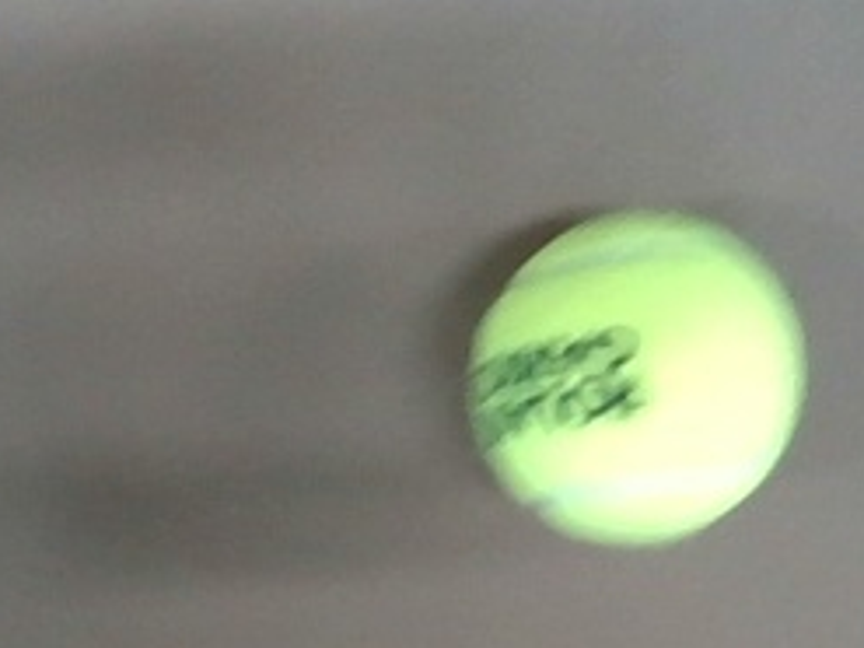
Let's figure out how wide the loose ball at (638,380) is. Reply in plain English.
6.6 centimeters

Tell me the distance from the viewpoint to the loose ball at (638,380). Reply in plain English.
That's 26.0 centimeters.

